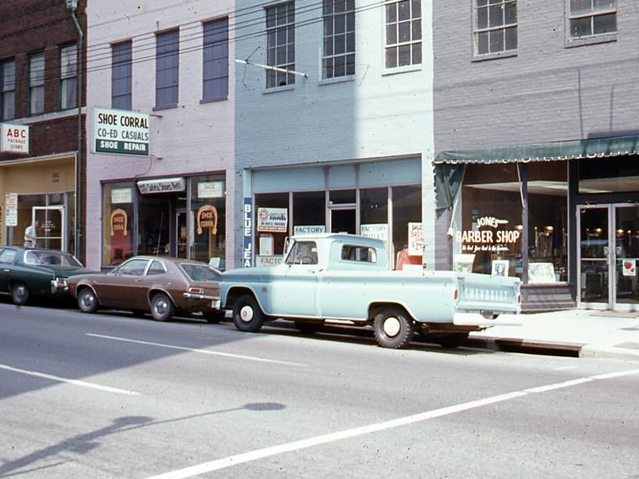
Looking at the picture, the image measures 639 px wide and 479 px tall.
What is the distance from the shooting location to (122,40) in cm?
2683

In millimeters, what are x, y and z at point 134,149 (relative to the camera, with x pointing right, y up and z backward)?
(-5398, 2645, -24654)

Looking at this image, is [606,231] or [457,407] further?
[606,231]

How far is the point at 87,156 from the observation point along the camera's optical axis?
91.4ft

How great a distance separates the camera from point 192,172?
24.6 m

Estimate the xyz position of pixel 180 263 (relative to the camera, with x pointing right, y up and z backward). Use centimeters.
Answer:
(-295, -51, -1788)

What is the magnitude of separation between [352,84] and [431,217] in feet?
13.5

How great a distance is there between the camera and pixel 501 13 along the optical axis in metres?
18.8

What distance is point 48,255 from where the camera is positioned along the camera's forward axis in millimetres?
21403

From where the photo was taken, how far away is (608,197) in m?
17.8

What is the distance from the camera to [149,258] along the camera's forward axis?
18.3 m

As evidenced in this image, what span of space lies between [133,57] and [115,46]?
1.13 meters

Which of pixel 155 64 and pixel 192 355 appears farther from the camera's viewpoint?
pixel 155 64

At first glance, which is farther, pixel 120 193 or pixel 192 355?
pixel 120 193

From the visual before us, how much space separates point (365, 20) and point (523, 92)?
4.79 meters

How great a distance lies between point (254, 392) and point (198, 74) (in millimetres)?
16941

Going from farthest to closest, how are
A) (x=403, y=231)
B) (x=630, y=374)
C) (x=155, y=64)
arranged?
(x=155, y=64)
(x=403, y=231)
(x=630, y=374)

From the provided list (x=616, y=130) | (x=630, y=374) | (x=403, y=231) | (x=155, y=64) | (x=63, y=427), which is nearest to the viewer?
(x=63, y=427)

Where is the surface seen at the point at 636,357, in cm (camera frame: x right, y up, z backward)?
(481, -180, -1284)

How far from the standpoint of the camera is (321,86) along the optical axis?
21.7 meters

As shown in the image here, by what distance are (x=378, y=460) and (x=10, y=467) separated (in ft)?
8.90

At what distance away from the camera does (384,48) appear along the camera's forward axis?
20575mm

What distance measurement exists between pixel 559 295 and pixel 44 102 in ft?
63.9
